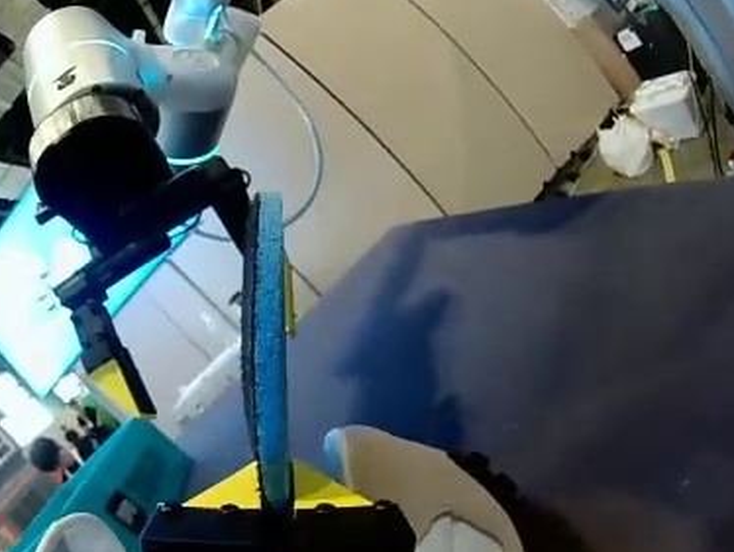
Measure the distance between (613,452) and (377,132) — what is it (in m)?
2.156

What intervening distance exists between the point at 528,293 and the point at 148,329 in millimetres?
2308

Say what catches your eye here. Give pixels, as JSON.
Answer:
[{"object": "insole", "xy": [269, 334]}]

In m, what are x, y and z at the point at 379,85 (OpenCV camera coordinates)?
(0.108, -1.036, 2.111)

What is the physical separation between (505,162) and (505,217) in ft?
6.546

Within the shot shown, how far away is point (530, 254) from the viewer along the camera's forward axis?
398 mm

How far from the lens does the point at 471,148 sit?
7.438 feet

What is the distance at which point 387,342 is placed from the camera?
0.494m

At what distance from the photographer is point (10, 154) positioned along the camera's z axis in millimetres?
4049

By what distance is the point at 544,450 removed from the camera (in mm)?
203

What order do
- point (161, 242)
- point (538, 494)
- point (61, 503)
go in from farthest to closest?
point (61, 503)
point (161, 242)
point (538, 494)

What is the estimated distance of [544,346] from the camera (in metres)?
0.276

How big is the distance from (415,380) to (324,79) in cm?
203.8

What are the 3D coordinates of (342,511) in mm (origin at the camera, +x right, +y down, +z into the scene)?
(-3, 51, 81)

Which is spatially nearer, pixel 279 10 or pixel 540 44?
pixel 279 10

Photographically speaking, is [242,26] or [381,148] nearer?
[242,26]

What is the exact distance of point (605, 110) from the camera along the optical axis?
2.373 metres

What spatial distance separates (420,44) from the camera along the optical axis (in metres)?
2.113
